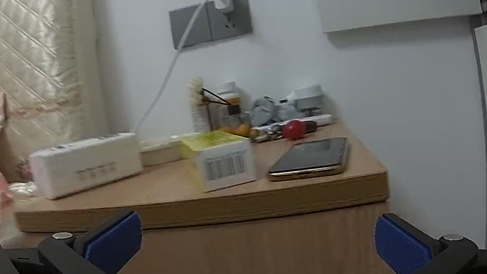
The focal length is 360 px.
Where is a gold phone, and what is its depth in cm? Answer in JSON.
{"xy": [316, 158], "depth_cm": 33.2}
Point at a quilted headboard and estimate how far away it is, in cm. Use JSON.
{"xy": [25, 42], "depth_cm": 66.5}
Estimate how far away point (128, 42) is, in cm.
76.2
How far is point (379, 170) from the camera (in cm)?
28.5
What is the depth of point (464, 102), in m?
0.671
